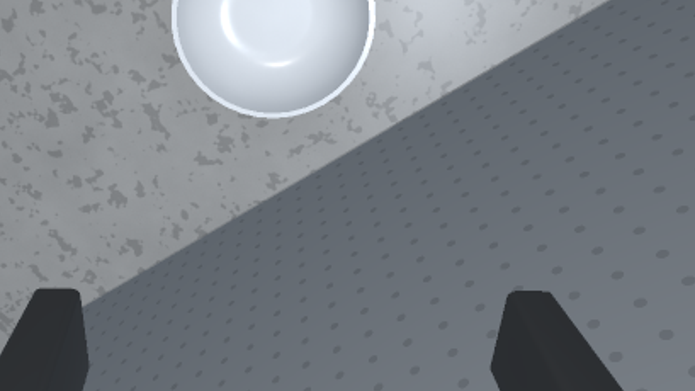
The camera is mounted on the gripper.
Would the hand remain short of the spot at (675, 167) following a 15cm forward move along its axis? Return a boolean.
true
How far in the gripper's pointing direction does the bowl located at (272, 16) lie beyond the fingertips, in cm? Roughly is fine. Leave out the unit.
28
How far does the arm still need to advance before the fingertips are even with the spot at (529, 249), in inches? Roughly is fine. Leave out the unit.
12
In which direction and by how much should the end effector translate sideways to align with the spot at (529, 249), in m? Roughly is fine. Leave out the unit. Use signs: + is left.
-0.20
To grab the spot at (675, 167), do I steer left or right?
right
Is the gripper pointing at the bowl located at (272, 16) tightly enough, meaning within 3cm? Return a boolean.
true
